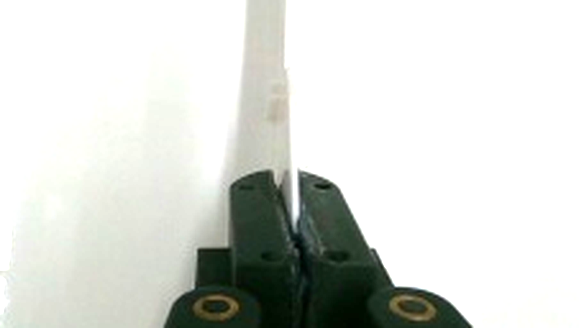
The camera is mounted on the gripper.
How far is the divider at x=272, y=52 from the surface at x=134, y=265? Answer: I get 82 mm.
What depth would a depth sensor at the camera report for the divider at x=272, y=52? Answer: It's roughly 185 mm from the lens.
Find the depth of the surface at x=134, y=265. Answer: Approximately 168 mm.
